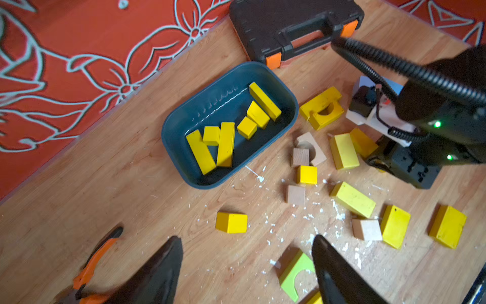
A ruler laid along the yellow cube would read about 0.057m.
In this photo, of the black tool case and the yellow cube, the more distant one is the black tool case.
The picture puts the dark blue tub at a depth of 0.356m.
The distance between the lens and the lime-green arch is 0.265m.
